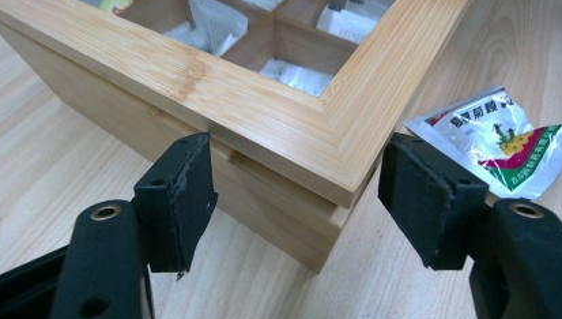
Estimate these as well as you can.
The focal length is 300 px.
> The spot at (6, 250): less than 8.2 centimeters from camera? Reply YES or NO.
NO
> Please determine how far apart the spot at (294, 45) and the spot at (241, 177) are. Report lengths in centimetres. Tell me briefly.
They're about 8.9 centimeters apart.
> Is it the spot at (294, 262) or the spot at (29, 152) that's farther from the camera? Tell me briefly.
It's the spot at (29, 152).
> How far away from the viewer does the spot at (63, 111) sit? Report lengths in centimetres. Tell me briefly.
Somewhere near 21.9 centimeters.
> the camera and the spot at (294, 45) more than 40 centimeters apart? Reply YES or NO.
NO
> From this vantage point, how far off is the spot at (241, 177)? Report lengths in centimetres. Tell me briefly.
About 10.6 centimeters.
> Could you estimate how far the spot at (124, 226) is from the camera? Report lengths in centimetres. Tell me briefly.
6.3 centimeters.
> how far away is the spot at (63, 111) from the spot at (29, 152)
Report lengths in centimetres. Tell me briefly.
approx 3.8 centimeters
